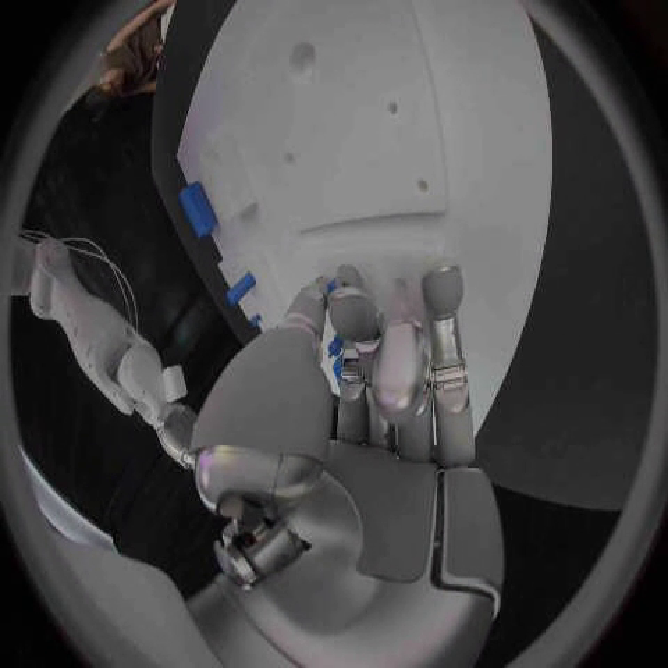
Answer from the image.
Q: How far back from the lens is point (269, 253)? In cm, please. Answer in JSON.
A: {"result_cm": 18.6}
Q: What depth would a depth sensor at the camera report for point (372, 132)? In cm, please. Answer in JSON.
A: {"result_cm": 7.5}
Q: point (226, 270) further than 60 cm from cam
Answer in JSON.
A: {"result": false}
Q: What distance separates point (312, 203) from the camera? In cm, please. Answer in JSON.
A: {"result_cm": 11.9}
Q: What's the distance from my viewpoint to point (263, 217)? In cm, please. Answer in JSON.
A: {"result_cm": 15.9}
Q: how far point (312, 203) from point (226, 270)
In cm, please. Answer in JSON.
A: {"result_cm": 22.1}
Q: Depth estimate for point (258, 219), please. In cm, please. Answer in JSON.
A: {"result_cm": 16.4}
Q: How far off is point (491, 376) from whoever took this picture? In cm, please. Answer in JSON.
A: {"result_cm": 11.9}
